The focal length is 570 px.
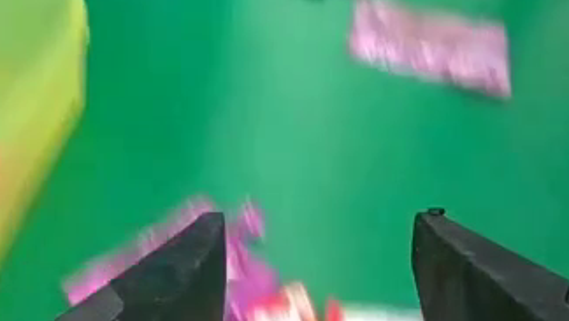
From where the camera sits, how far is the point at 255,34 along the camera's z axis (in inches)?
14.79

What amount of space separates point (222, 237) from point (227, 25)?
0.30 metres

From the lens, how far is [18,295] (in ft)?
0.84

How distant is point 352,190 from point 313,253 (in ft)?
0.15

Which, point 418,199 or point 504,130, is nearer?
point 418,199

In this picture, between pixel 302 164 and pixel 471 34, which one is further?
pixel 471 34

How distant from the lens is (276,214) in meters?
0.30

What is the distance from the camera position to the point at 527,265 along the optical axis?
0.08m

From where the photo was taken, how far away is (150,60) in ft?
1.14

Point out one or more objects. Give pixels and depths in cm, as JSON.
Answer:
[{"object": "magenta packet", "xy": [246, 285], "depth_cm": 26.6}]

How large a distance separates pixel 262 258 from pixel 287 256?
1.2 cm

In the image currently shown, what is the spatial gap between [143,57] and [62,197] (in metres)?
0.11

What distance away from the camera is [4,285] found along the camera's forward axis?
258 mm

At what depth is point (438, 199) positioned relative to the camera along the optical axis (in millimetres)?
321

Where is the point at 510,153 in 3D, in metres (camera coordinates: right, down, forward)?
(0.137, -0.005, 0.350)

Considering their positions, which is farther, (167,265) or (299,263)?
(299,263)

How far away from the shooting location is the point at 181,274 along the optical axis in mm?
78

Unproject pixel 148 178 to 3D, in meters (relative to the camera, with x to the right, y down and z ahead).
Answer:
(-0.073, 0.009, 0.301)
